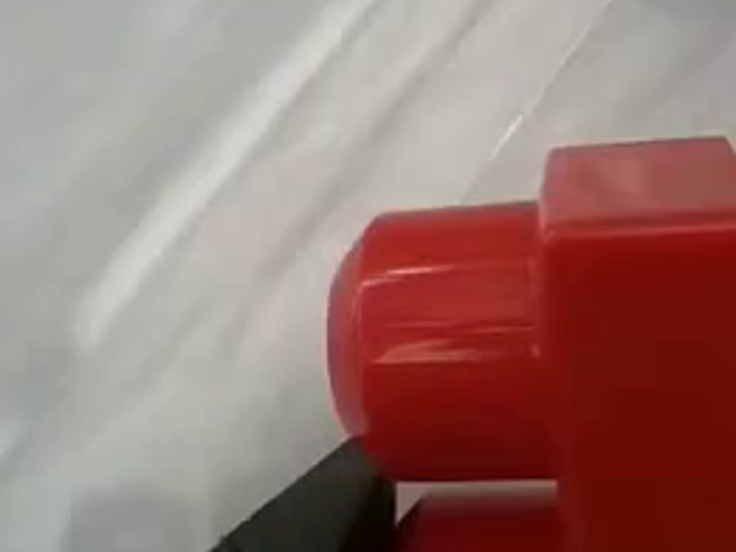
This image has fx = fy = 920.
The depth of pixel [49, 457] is 5.7 in.
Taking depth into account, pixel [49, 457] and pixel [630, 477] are 4.0 in apart.
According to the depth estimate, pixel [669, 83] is 6.3 in from the camera.
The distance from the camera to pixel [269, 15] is 6.2 in.
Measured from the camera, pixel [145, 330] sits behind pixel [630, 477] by 3.0 in.
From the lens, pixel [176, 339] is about 5.8 in away.
